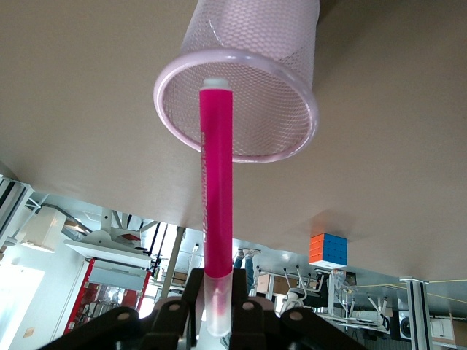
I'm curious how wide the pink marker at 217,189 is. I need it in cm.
My estimate is 1.3 cm.
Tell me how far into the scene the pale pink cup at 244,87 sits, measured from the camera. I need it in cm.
The camera is 18.6 cm from the pale pink cup at 244,87.
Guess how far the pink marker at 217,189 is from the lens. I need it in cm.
Its depth is about 12.1 cm.
